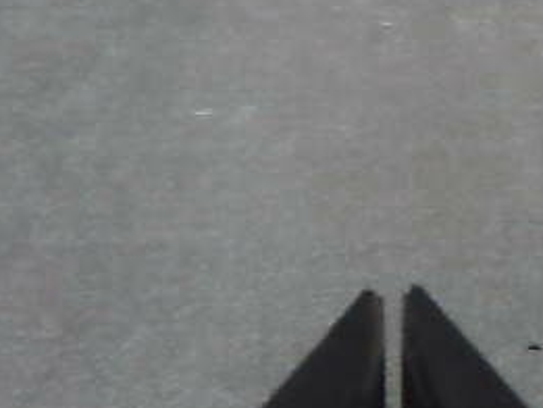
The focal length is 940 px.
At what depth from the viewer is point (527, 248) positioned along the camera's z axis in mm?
298

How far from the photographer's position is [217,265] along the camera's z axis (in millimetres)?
304

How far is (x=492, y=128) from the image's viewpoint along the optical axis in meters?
0.35

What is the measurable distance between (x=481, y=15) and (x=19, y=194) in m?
0.21

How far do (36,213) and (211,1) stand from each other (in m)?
0.16

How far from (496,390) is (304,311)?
192mm

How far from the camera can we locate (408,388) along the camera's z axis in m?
0.11

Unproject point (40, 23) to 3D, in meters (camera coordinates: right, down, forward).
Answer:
(-0.103, -0.082, 0.436)

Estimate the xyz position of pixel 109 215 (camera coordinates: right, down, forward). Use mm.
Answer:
(-53, 3, 328)

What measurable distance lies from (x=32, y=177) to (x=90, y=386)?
101 mm

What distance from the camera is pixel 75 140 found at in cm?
36.3

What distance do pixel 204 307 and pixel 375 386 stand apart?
7.41 inches

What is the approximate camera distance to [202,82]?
0.39 m

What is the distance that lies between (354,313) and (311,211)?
20.6 centimetres

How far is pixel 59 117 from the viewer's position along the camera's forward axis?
0.38 metres

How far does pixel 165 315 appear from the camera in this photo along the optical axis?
291 mm

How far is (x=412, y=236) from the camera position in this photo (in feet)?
1.01

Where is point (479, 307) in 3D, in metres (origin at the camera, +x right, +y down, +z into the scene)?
(0.062, 0.031, 0.281)
